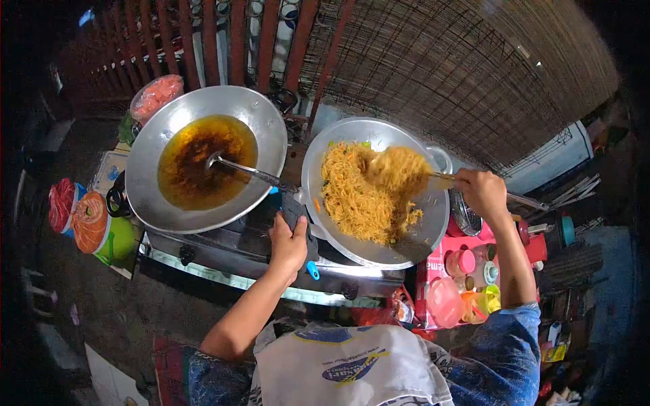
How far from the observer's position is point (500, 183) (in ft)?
0.871

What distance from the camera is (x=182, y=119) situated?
1.314 ft

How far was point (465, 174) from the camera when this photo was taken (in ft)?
1.013

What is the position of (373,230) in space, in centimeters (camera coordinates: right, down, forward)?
(9.0, 4.3, 45.2)

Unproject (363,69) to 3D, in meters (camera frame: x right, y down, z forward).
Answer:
(0.172, -0.805, 0.983)

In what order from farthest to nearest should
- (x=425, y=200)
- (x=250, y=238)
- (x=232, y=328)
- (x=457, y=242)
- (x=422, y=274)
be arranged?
(x=457, y=242) → (x=422, y=274) → (x=425, y=200) → (x=250, y=238) → (x=232, y=328)

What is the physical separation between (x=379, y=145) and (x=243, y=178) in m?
0.362

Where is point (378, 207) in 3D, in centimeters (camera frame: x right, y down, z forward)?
(9.4, -0.6, 42.2)

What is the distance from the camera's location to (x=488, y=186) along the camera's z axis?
26.6cm

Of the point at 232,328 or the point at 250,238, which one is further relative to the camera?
the point at 250,238

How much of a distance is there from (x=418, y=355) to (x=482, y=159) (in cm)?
169.6

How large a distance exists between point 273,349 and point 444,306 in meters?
0.604

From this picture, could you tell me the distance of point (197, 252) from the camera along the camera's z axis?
0.451 m

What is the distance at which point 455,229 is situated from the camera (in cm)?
74.3

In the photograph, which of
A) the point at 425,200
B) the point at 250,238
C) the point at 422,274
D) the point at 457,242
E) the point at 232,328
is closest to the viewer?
the point at 232,328

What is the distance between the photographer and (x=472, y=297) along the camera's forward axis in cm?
59.6

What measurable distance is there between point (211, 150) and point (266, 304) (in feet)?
1.268

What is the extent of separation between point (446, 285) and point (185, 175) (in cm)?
85.0

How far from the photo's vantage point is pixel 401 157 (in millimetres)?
401

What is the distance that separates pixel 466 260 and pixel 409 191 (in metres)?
0.424

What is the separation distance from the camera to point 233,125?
46.5 cm

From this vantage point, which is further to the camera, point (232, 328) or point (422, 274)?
point (422, 274)

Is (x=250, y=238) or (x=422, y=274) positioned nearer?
(x=250, y=238)
